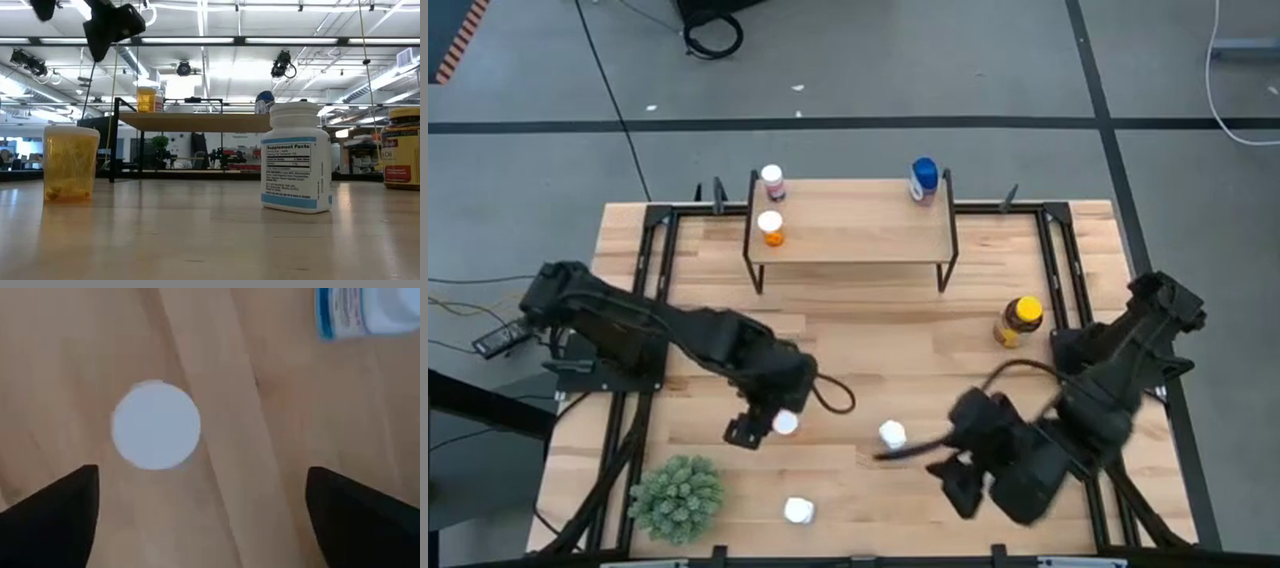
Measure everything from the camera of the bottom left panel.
The true width of the white-capped bottle @ <157, 424> is 1.8in.
The camera's distance to the white-capped bottle @ <157, 424> comes out to 7.7in.
